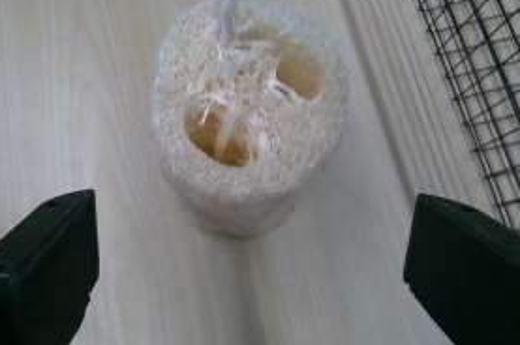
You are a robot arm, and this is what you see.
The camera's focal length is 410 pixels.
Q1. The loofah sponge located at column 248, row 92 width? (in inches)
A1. 2.3 in

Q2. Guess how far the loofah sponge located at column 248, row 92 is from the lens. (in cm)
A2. 11.8 cm

